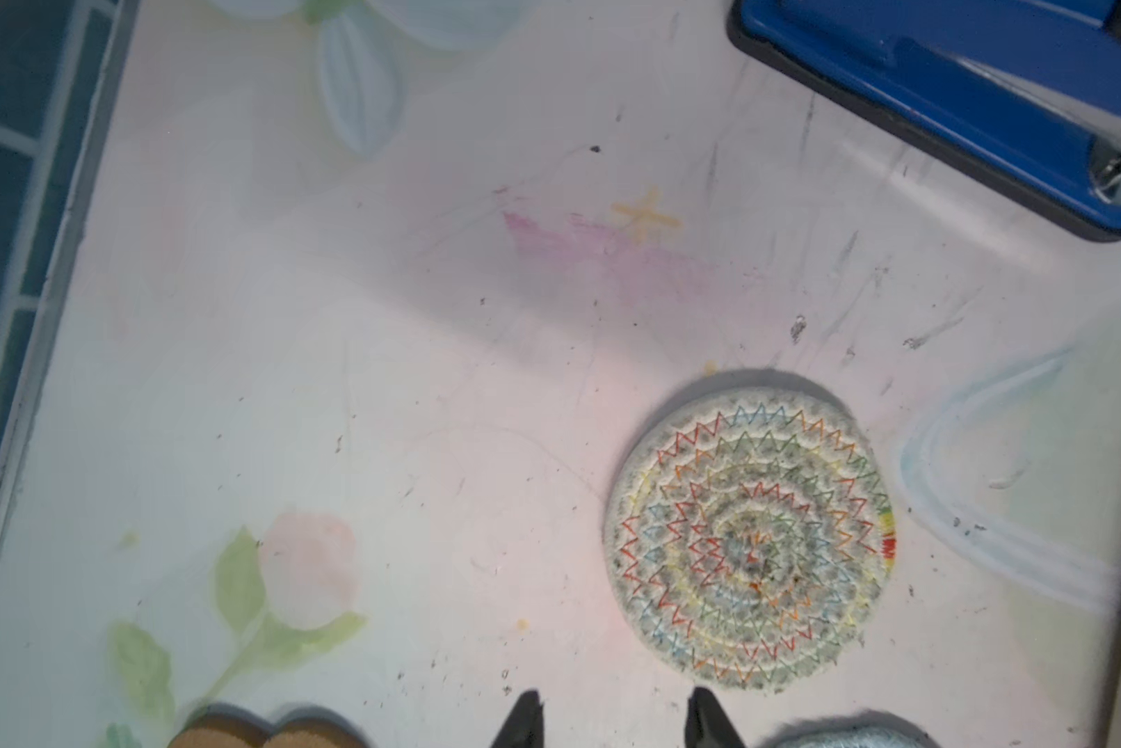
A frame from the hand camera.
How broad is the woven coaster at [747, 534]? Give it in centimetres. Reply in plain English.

The estimated width of the woven coaster at [747, 534] is 11.0 cm.

